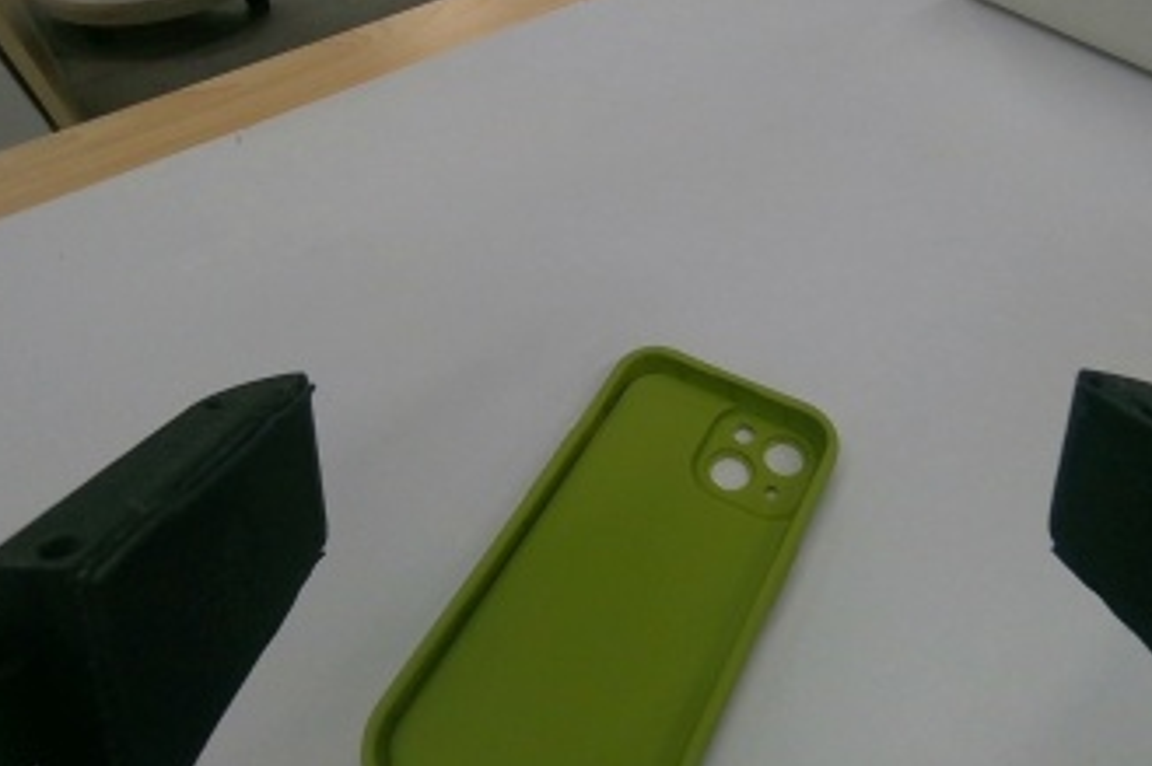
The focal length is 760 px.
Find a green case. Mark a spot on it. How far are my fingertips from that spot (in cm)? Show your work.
Where the fingertips would meet: pixel (671, 402), depth ~ 11.4 cm
Green case: pixel (572, 669), depth ~ 20.4 cm
Ahead = object depth - fingertip depth = 20.4 - 11.4 = 9.0 cm
Right of the fingertips ~ -1.9 cm
Down from the fingertips ~ 7.8 cm
Total distance = sqrt(ahead**2 + right**2 + down**2) = sqrt(9.0**2 + (-1.9)**2 + 7.8**2) = 12.1 cm
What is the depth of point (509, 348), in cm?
27.9
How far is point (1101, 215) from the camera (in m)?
0.312
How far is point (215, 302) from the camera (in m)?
0.299
